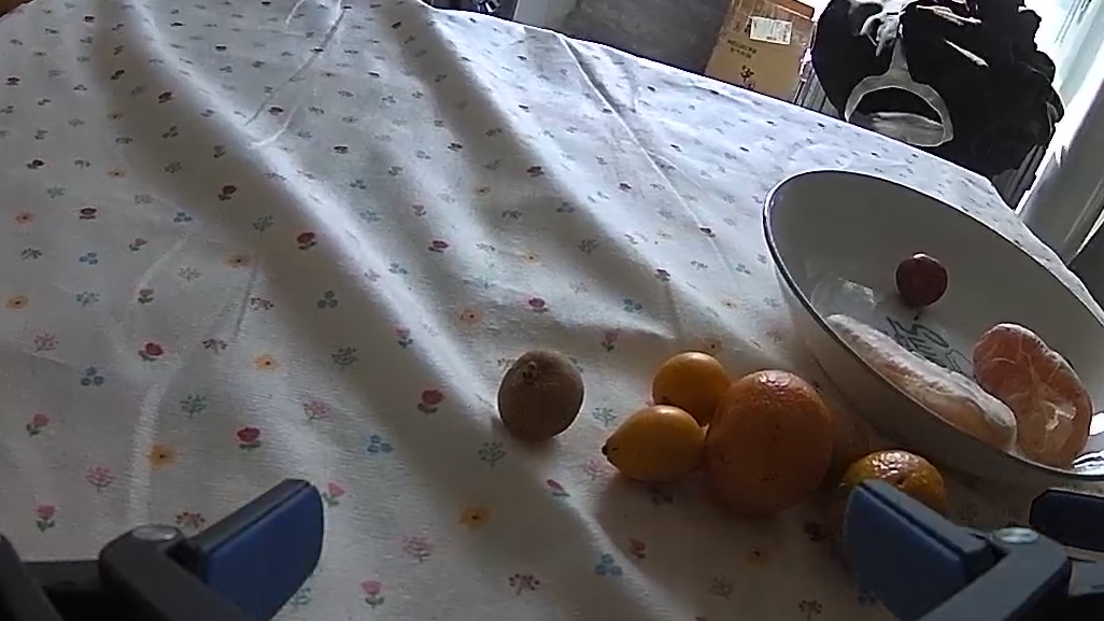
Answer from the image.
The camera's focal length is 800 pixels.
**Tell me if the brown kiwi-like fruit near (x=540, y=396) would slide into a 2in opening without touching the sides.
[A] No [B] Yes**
B

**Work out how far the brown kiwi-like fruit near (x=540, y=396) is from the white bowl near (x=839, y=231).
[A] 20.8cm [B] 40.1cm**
A

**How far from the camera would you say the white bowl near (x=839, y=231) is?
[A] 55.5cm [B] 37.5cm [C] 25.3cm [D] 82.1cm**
B

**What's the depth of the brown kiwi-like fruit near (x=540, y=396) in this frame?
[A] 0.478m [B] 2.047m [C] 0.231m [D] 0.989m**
C

